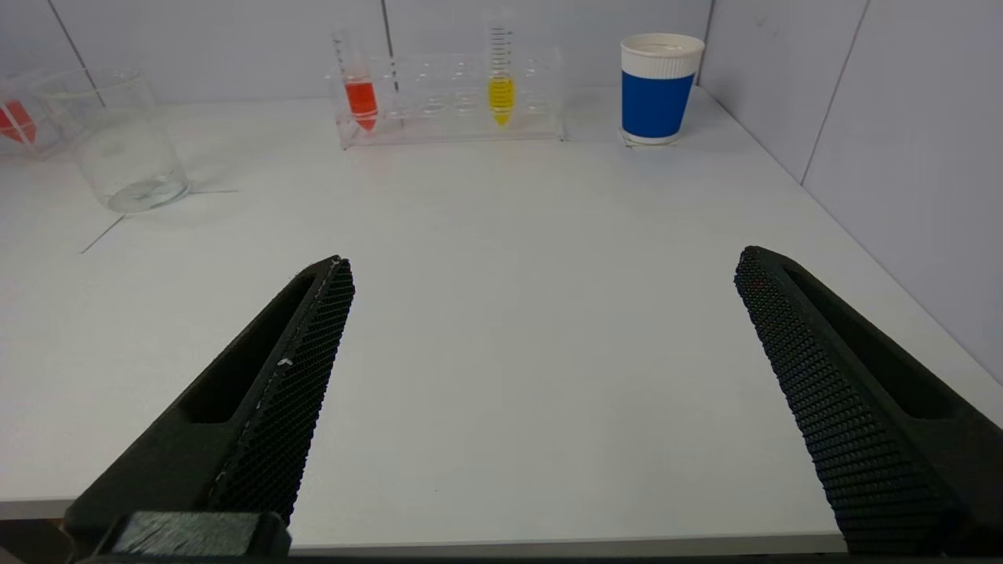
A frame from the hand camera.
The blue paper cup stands 9.1 cm high.
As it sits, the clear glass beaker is 10.3 cm tall.
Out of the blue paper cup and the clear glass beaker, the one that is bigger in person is the clear glass beaker.
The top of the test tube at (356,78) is 8.6 cm above the table.
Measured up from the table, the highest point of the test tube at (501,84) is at 11.0 cm.
